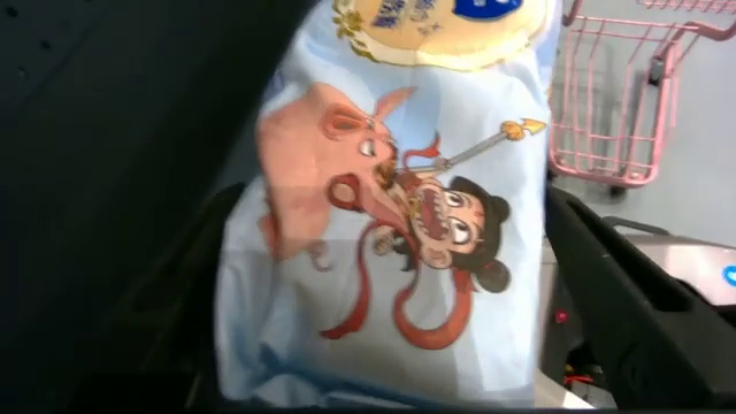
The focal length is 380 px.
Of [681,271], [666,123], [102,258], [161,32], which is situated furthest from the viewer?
[666,123]

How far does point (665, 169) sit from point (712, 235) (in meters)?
0.232

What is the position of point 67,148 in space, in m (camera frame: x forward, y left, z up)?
(0.231, 0.186, 0.040)

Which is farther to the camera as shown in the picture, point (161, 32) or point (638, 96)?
point (638, 96)

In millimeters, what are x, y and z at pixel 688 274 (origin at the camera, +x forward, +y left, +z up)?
(870, -744, -139)

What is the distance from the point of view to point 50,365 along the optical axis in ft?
0.602

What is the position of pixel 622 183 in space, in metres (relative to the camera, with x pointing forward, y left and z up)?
(1.135, -0.772, 0.093)

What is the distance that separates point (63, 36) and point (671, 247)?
115.3 cm

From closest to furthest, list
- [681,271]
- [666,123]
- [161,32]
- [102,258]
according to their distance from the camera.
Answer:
[102,258], [161,32], [681,271], [666,123]

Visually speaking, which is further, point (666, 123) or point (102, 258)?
point (666, 123)

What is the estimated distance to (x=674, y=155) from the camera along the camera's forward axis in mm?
1212

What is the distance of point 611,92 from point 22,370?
1.594 m

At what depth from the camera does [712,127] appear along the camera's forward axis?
124.0 centimetres

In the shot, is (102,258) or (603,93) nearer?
(102,258)

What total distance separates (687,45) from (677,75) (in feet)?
0.412

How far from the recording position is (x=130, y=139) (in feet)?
0.769

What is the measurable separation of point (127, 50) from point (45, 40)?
4.8 centimetres

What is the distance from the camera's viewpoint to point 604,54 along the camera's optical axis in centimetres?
136.4

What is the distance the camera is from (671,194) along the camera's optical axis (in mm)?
1164

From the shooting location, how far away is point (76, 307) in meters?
0.192

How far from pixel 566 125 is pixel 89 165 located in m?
1.349

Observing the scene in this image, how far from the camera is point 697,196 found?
1160mm

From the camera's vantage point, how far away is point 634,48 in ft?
4.480
